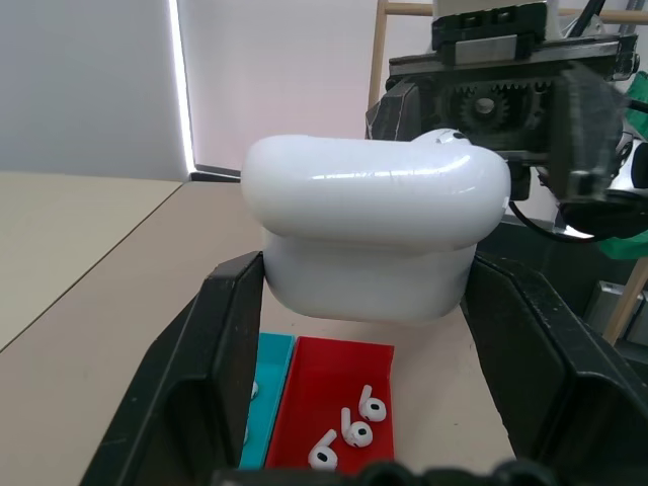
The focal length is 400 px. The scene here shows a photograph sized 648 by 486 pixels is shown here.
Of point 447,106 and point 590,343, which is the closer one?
point 590,343

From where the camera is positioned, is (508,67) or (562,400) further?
(508,67)

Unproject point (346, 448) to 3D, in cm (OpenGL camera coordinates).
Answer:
(1.5, -12.8, -25.0)

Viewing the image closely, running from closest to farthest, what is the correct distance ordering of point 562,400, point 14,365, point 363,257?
point 562,400
point 363,257
point 14,365

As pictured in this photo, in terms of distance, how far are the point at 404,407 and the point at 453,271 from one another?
225 millimetres

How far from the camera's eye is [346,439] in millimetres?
252

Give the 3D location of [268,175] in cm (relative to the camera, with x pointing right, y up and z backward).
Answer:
(-1.0, 1.4, -7.7)

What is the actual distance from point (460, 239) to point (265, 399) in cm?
24.1

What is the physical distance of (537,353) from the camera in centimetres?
6.4

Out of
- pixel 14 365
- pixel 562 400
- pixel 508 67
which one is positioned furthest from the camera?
pixel 14 365

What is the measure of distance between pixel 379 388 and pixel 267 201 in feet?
0.816

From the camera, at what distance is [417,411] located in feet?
0.911

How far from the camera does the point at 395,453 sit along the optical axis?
24.9 centimetres

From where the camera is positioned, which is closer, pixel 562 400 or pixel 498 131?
pixel 562 400

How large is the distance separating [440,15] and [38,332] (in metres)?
0.381

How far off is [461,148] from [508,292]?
0.029 m

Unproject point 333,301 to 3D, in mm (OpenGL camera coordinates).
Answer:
(3, -14, -98)

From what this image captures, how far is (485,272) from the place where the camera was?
8.5 centimetres

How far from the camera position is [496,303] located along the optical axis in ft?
0.259

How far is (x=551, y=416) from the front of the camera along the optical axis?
2.46 inches

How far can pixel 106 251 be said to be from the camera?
0.466 m

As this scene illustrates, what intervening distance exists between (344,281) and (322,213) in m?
0.024

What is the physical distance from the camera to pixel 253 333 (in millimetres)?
90
